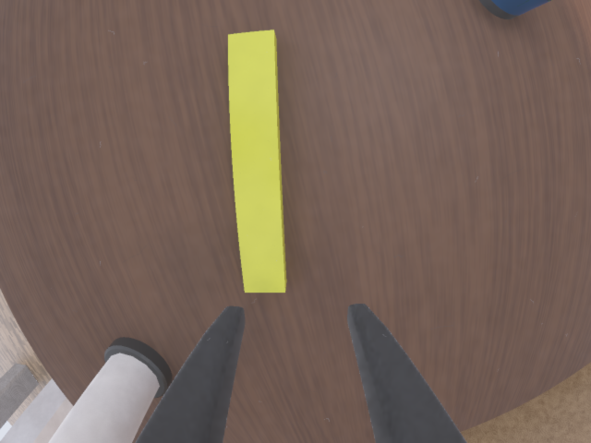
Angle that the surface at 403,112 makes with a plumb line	90 deg
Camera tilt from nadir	16 deg
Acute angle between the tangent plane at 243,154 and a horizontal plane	0 deg
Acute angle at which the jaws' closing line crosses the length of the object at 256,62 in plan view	89 deg
